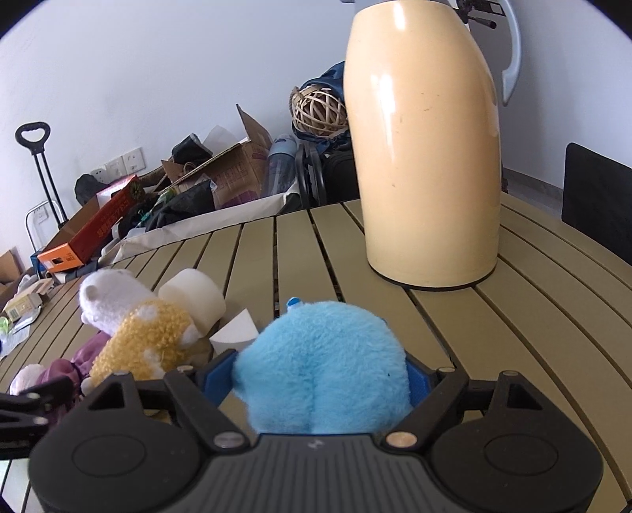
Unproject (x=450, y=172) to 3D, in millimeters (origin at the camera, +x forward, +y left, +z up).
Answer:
(192, -98, 84)

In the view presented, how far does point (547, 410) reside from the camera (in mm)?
60

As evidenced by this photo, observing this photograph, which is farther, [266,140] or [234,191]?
[266,140]

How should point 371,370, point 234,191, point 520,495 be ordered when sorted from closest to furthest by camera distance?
point 520,495
point 371,370
point 234,191

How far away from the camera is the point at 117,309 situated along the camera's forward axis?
194 mm

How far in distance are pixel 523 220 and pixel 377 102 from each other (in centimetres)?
28.8

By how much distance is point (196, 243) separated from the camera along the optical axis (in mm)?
478

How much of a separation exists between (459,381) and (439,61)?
206 millimetres

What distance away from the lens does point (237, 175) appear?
0.629m

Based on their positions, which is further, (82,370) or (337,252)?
(337,252)

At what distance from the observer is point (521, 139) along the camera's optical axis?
1660 millimetres

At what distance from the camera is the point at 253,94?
849 millimetres

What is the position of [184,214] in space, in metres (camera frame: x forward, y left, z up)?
(0.544, 0.272, 0.143)

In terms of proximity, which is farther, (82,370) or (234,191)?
(234,191)

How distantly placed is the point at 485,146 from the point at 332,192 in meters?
0.359

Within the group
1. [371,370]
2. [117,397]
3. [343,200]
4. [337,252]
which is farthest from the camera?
[343,200]

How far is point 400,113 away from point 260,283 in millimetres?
222

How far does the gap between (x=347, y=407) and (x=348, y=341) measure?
2.7 cm

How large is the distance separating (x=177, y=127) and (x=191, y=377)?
1079 millimetres

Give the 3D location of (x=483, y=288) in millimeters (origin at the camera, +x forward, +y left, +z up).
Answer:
(236, -149, -4)

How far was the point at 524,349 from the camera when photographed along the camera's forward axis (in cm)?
16.8

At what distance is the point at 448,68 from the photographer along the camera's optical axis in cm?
15.2

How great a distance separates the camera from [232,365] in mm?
122
